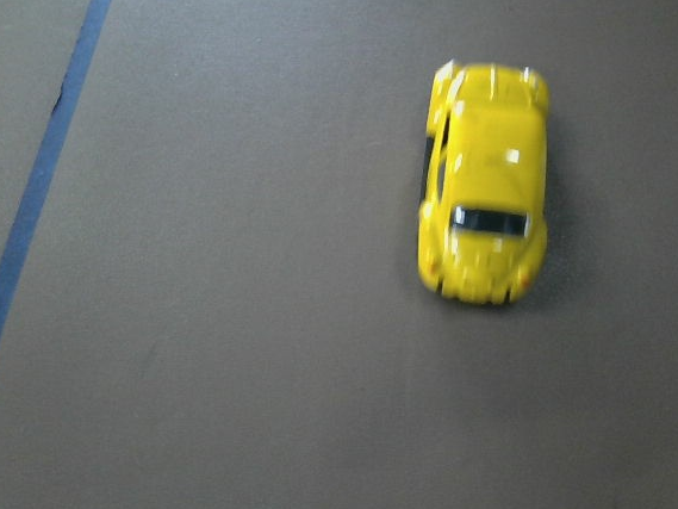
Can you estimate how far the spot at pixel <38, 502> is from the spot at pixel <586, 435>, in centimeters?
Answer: 19.0 cm
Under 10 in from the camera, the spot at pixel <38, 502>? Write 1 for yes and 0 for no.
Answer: 1
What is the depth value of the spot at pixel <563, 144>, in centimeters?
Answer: 23.8 cm
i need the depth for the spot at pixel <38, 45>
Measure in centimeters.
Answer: 27.1 cm
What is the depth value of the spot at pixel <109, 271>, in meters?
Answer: 0.222 m
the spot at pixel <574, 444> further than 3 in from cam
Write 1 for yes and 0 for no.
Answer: 1
